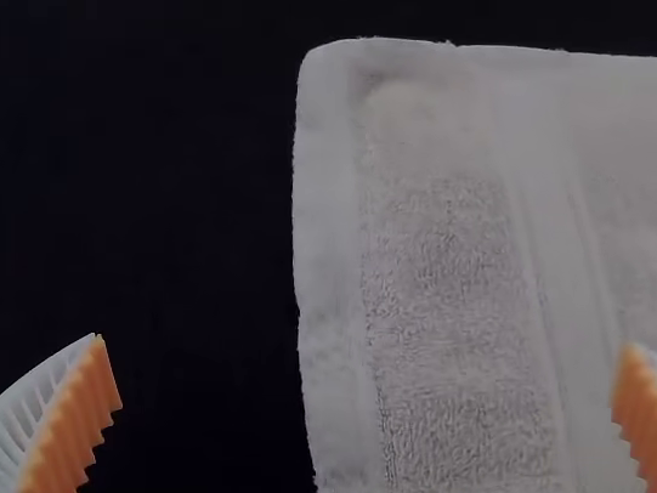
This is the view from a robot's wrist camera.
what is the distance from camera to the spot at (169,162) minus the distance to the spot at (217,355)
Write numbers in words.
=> thirty-one millimetres
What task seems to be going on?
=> Handling a towel with a gripper
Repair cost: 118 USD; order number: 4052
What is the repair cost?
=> The repair cost is 118 USD.
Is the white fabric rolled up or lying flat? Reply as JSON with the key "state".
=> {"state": "lying flat"}
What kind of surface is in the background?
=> A plain black surface
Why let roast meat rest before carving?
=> Resting helps the meat keep its juices when it is cut.
